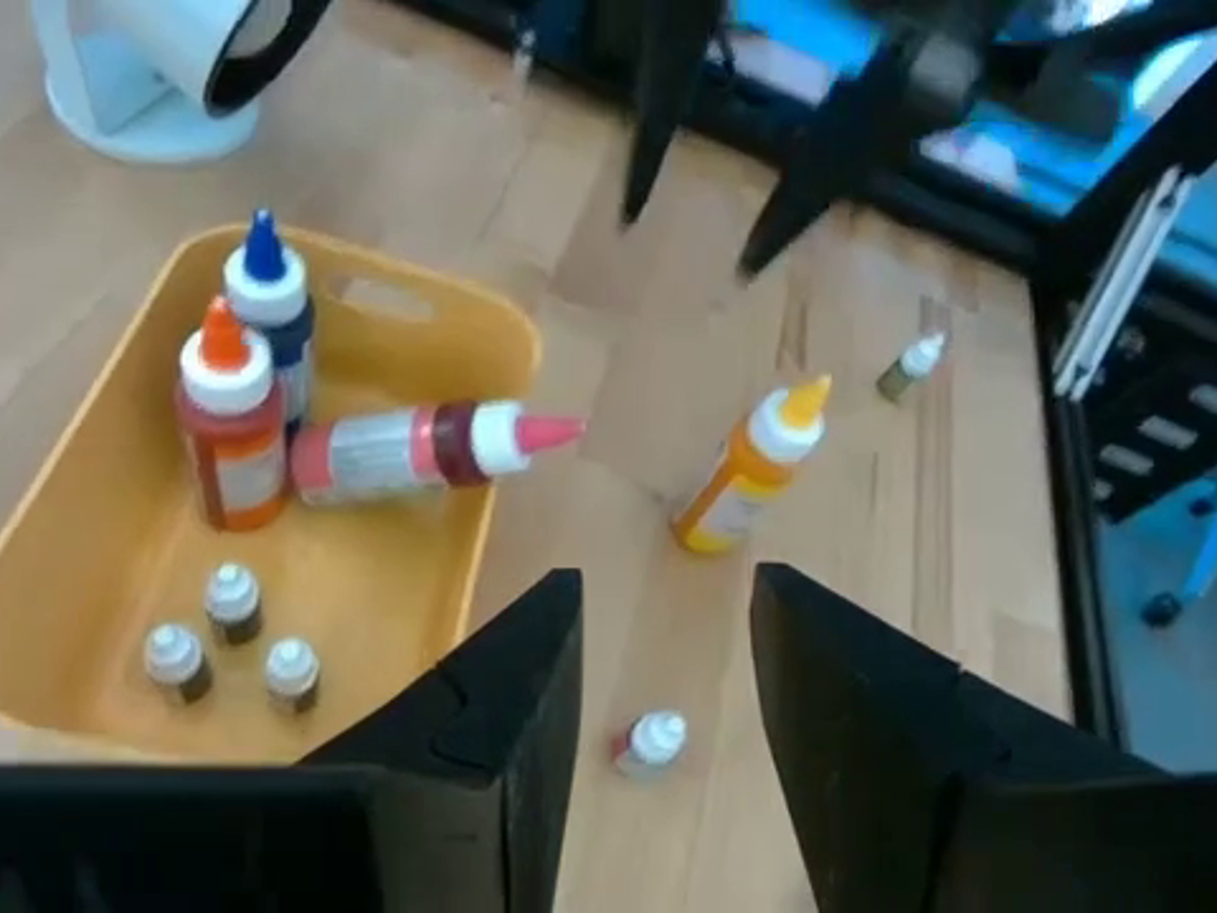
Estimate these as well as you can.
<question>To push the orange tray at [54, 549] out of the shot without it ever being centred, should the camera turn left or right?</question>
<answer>Right</answer>
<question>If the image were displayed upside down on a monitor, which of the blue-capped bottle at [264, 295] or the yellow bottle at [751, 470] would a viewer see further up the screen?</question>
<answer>The yellow bottle</answer>
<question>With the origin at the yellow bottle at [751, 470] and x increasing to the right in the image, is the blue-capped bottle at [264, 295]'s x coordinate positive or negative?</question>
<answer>Negative</answer>
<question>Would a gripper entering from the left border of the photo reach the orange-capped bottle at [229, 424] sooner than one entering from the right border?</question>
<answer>Yes</answer>
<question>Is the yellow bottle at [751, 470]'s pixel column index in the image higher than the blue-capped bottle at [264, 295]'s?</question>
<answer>Yes</answer>
